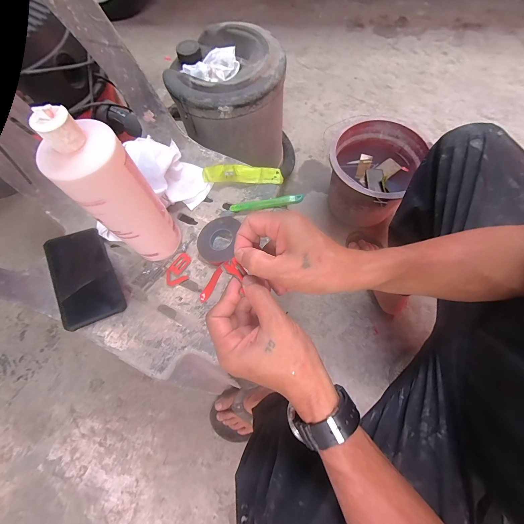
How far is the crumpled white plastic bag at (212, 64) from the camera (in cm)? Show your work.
Endpoints: (182, 72), (236, 57)
Real size ~ 13.4 cm
Size in pixels = sqrt((236 - 182)**2 + (72 - 57)**2) = 56 px
Focal length ~ 260 px
Depth = focal length * real size / size in pixels = 260 * 13.4 / 56 = 62.2 cm
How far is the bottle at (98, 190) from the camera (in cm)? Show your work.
Endpoints: (31, 112), (180, 241)
Real size ~ 25.5 cm
Size in pixels = sqrt((180 - 31)**2 + (241 - 112)**2) = 197 px
Depth = focal length * real size / size in pixels = 260 * 25.5 / 197 = 33.7 cm
